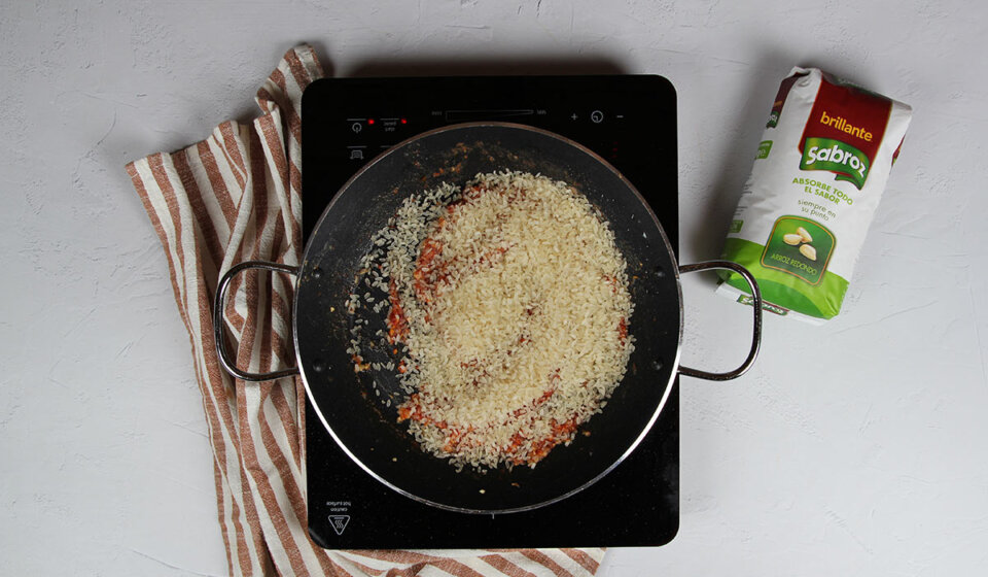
The camera is separated from the pan rim by 60cm.
The estimated depth of the rice package from the camera is 60cm.
From the viewpoint of this photo, the pan handle at pixel x=219, y=320 is 58cm away.
In this image, the depth of the black paella pan is roughly 63cm.
